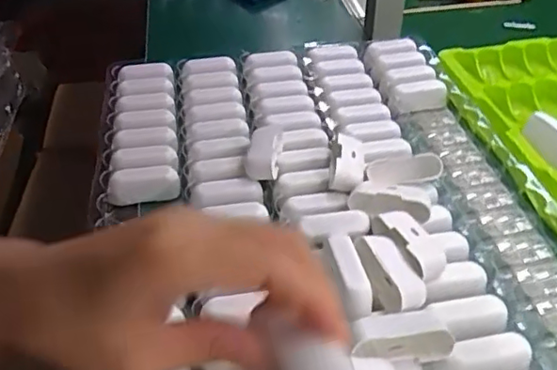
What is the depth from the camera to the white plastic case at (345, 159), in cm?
50.3
